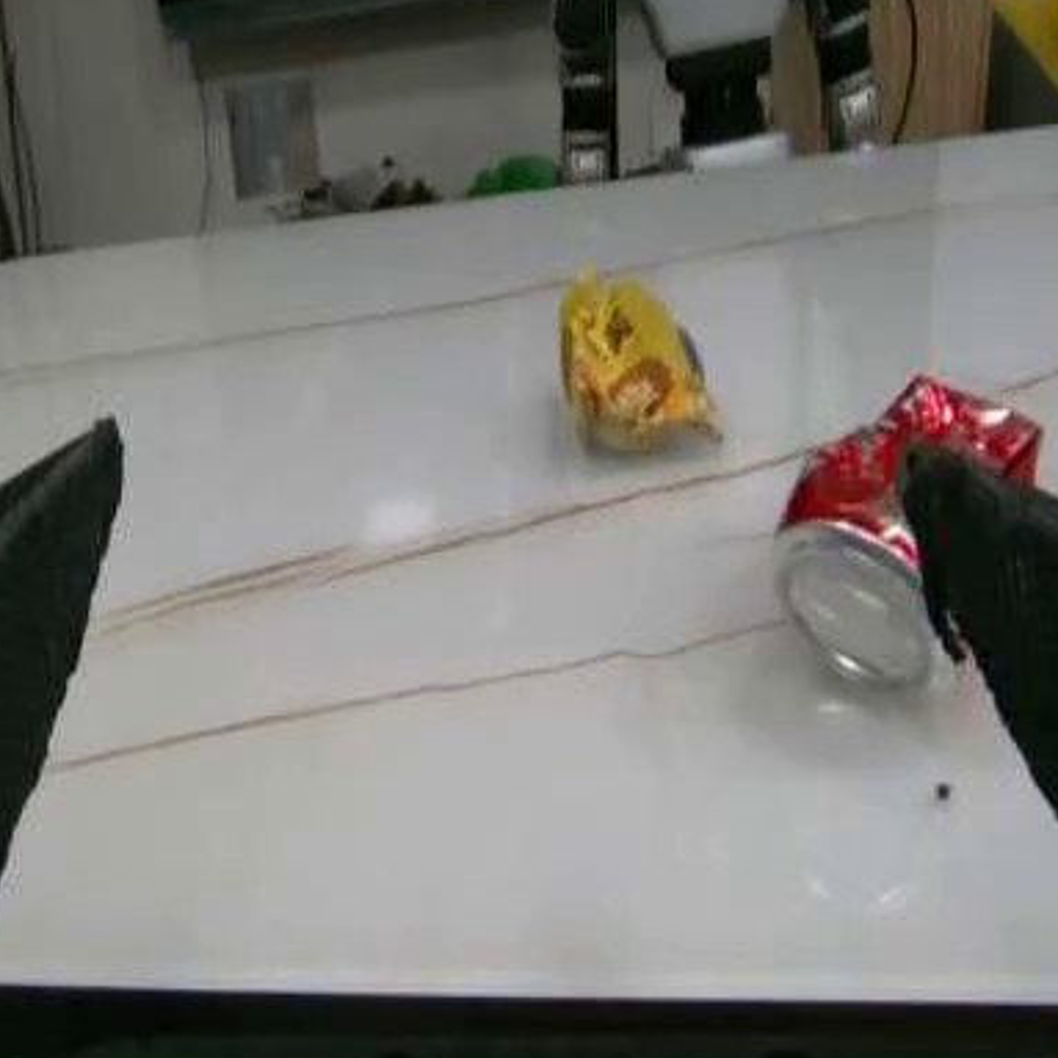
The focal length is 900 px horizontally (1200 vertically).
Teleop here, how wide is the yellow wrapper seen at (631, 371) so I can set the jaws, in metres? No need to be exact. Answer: My estimate is 0.06 metres.
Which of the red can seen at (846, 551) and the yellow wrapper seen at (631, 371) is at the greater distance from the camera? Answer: The yellow wrapper, by depth.
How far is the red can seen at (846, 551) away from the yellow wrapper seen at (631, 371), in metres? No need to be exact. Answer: 0.18 metres or so.
